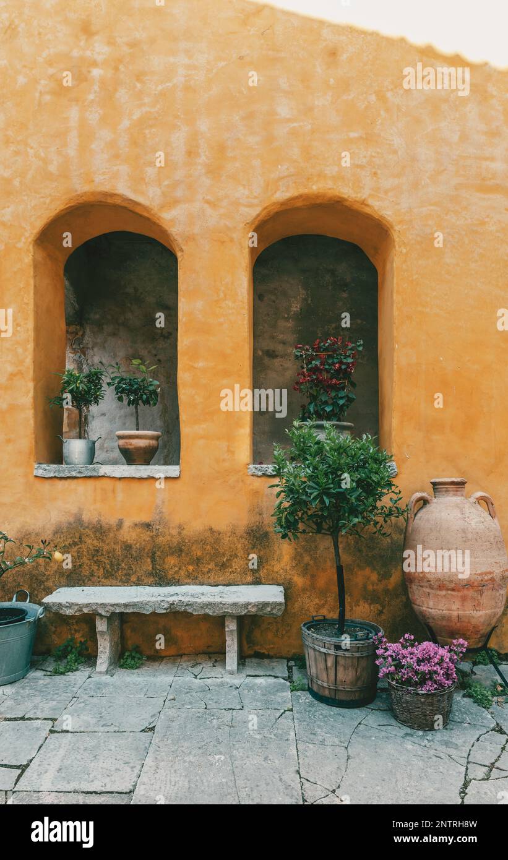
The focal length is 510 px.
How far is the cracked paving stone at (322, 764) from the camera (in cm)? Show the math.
Opposite edges: (299, 763), (347, 763)
Actual size ≈ 23.8 cm
Size in pixels = 347 - 299 = 48 px
Depth = focal length * actual size / size in pixels = 510 * 23.8 / 48 = 252.9 cm
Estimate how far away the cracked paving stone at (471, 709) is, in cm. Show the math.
Opposite edges: (450, 714), (495, 722)
Actual size ≈ 27.8 cm
Size in pixels = sqrt((495 - 450)^2 + (722 - 714)^2) = 46 px
Depth = focal length * actual size / size in pixels = 510 * 27.8 / 46 = 308.2 cm
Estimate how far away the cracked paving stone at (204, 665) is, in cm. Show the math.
Opposite edges: (177, 667), (225, 665)
Actual size ≈ 34.4 cm
Size in pixels = sqrt((225 - 177)^2 + (667 - 665)^2) = 48 px
Depth = focal length * actual size / size in pixels = 510 * 34.4 / 48 = 365.5 cm
